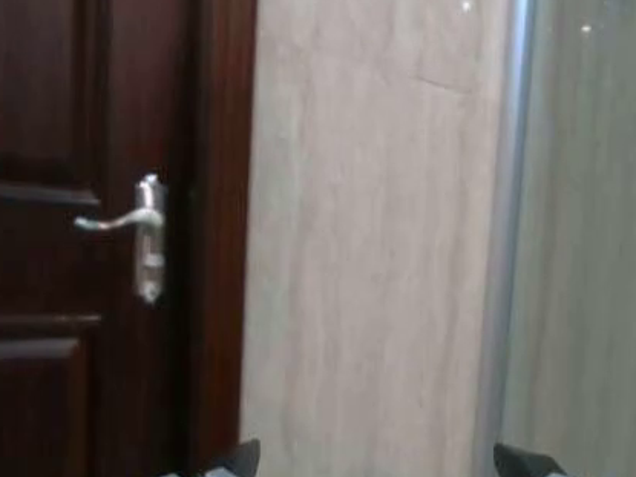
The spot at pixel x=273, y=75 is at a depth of 76.9 cm.
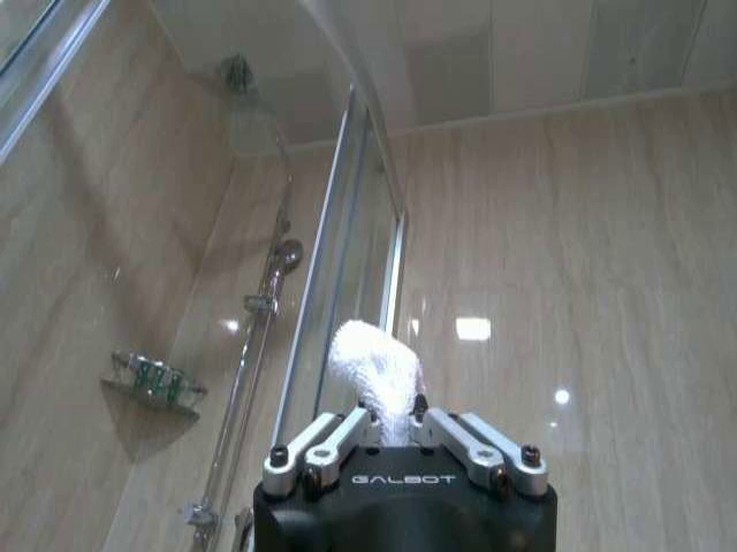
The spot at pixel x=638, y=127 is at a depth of 124.0 cm.
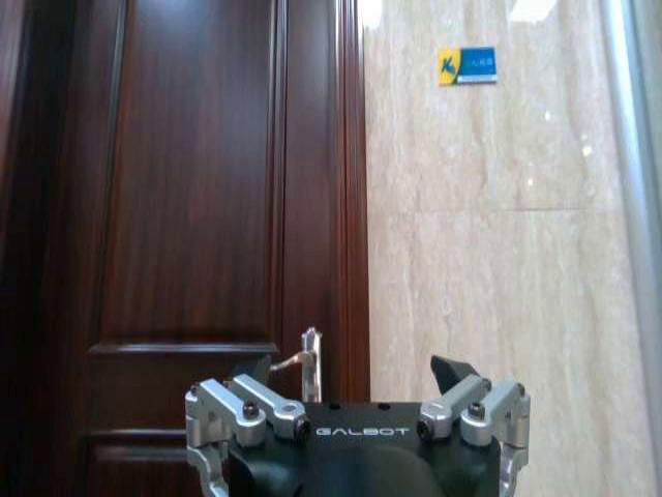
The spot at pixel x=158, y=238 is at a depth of 78.7 cm.
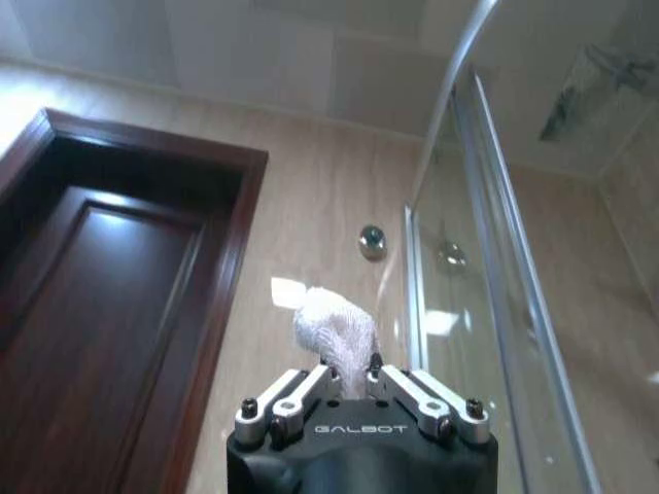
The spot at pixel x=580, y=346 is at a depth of 98.9 cm.
